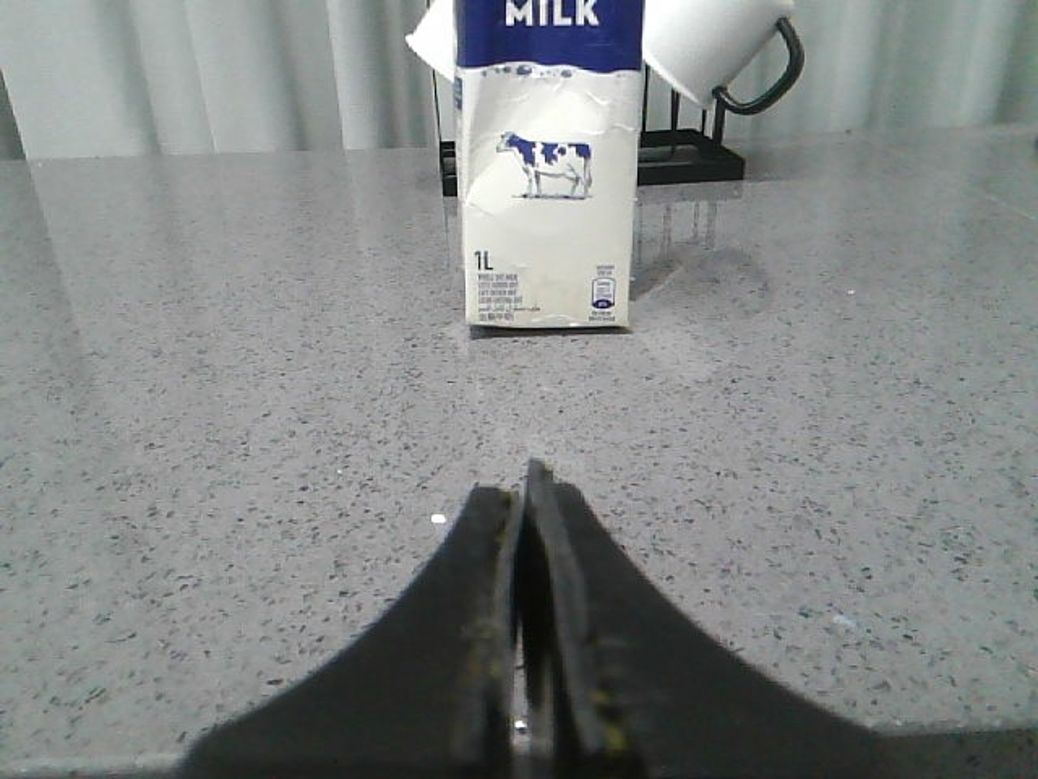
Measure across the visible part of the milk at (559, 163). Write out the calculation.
Actual size ≈ 7.2 cm
Edges: (459, 163), (636, 163)
Size in the image = 636 - 459 = 177 px
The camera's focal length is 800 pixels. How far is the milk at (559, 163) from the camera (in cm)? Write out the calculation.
Distance from the camera = focal length · actual size / size in the image = 800 · 7.2 / 177 = 32.5 cm
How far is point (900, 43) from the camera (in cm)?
73.7
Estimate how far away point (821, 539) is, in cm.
23.2
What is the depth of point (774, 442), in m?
0.28
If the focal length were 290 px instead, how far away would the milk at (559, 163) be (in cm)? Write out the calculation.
Distance from the camera = focal length · actual size / size in the image = 290 · 7.2 / 177 = 11.8 cm
